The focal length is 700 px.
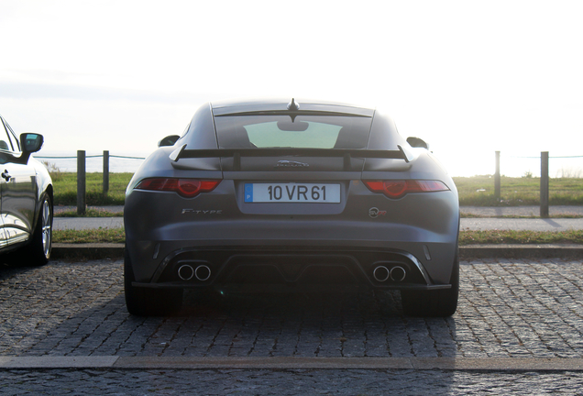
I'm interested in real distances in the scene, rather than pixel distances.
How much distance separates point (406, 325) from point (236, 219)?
4.62 feet

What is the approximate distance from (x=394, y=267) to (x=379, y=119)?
1126mm

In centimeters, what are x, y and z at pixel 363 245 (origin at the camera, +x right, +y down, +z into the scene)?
(44, 29, 428)

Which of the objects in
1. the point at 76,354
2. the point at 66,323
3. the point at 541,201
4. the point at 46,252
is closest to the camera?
the point at 76,354

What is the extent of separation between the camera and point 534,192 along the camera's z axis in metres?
17.4

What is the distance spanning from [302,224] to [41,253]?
3.93 meters

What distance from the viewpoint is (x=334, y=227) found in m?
4.27

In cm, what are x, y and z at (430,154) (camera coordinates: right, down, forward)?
(96, -30, 482)

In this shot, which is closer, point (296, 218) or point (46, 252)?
point (296, 218)

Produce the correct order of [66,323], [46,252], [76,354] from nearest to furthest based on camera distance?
[76,354] → [66,323] → [46,252]

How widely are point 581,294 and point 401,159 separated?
7.62ft

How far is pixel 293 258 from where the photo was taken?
430 cm

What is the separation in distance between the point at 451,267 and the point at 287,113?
155 cm

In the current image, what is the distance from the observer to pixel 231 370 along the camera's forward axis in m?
3.67

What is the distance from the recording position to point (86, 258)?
7.72 m

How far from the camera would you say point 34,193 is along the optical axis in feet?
22.9

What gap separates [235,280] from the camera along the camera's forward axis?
4.40 m

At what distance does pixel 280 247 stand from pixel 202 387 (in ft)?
3.80

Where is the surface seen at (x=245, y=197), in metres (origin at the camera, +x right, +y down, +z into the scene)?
(-0.29, 0.00, 4.31)

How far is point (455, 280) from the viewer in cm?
466

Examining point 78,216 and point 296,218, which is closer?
point 296,218

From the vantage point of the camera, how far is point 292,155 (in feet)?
14.3
